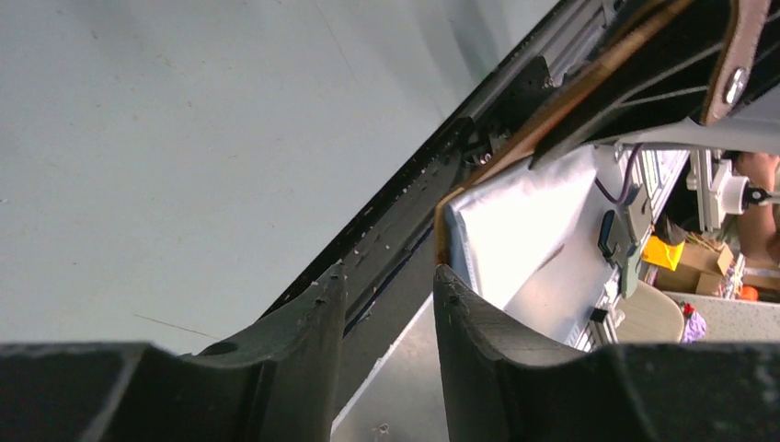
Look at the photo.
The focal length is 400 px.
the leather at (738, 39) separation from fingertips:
4.8 in.
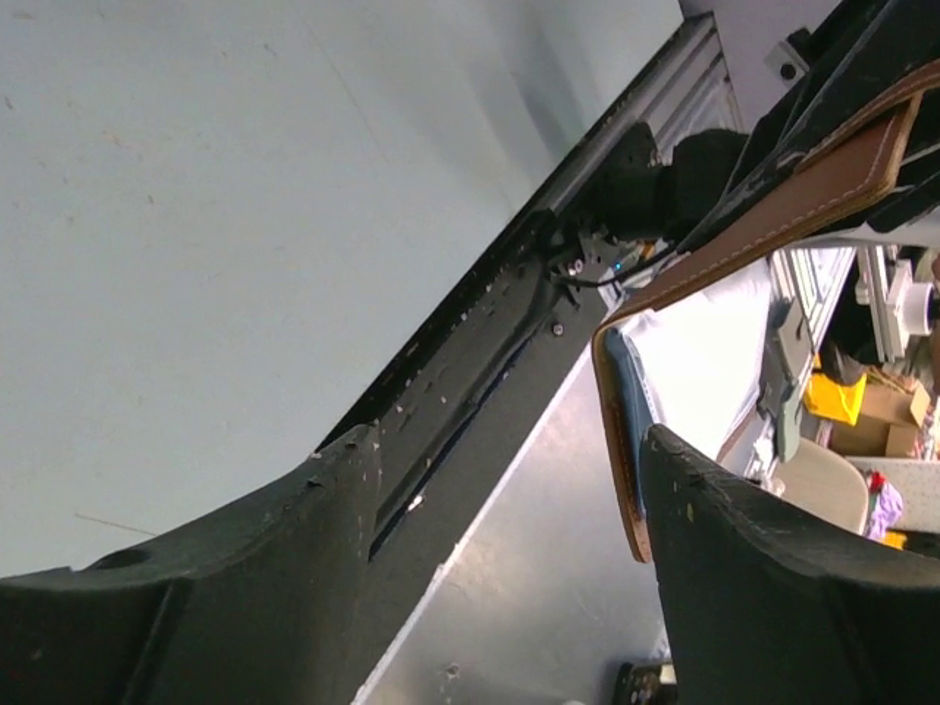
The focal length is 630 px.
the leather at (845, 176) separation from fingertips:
3.6 in.
